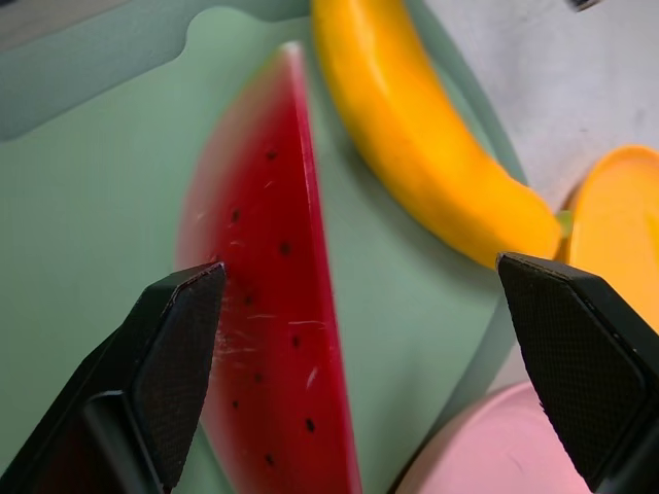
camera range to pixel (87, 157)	13 cm.
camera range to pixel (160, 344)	6 cm.
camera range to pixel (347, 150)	18 cm.
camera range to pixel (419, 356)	18 cm.
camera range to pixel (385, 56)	15 cm.
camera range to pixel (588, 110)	29 cm.
